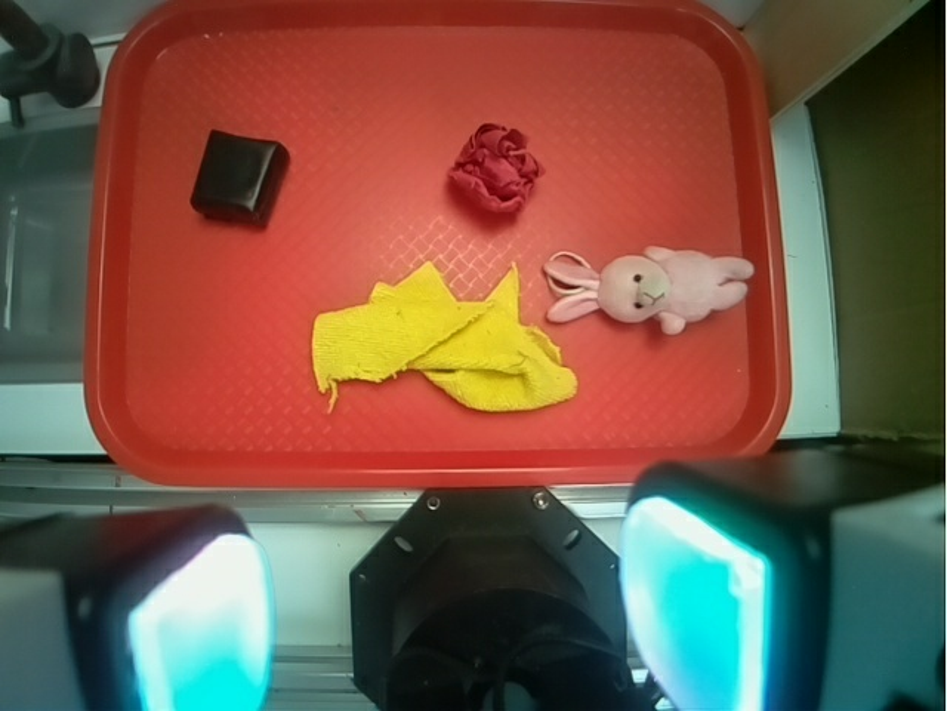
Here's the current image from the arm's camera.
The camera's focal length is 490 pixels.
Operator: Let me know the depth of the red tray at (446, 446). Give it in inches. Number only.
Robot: 11.0
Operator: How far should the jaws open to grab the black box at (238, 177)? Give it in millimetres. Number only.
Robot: 44
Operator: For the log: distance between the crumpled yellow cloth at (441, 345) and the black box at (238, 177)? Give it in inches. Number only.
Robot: 5.7
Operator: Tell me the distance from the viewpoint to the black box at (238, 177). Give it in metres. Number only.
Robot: 0.264
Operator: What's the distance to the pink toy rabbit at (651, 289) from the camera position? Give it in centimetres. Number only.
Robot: 26.1
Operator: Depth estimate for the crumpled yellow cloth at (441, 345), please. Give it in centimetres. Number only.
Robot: 26.6
